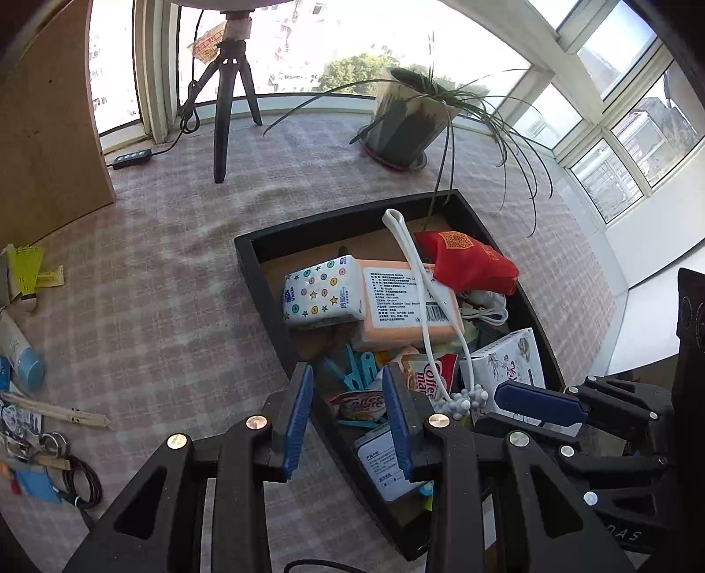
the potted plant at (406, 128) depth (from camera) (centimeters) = 33.5
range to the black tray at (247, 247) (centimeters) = 23.1
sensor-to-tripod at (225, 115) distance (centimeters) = 24.6
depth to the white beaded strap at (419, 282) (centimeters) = 26.2
